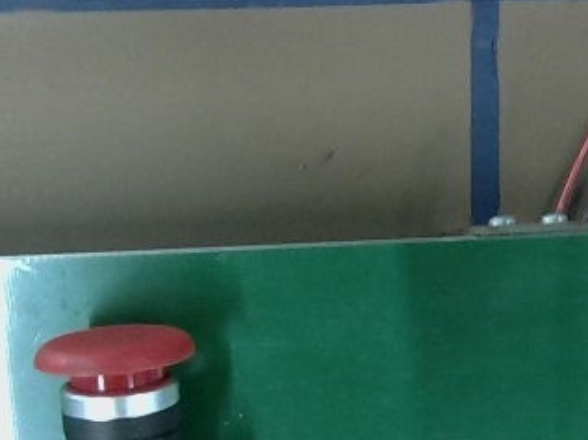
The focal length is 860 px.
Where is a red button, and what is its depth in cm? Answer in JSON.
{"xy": [110, 357], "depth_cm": 22.1}
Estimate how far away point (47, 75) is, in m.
0.300
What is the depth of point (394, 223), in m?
0.304
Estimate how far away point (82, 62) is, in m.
0.300
